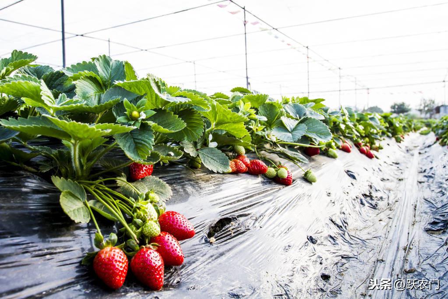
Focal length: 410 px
How much distance separates the camera from point (39, 215)? A rough figure will do.
42 cm
How much distance separates the camera from the green strawberry leaf at (145, 187)? A rough figure will do.
50 cm
How much distance separates the camera from the strawberry with green calyx at (110, 261)? A rough figure will do.
38 cm
How much distance separates the camera from the red strawberry at (149, 268)? A rough figure will do.
40 cm
How much distance separates the camera from point (38, 243)? A rough figure will do.
39 cm
How much distance separates the camera from point (238, 257)? A rough figure will do.
51 cm
Depth reading at point (8, 222)? A rough figure will do.
39 cm
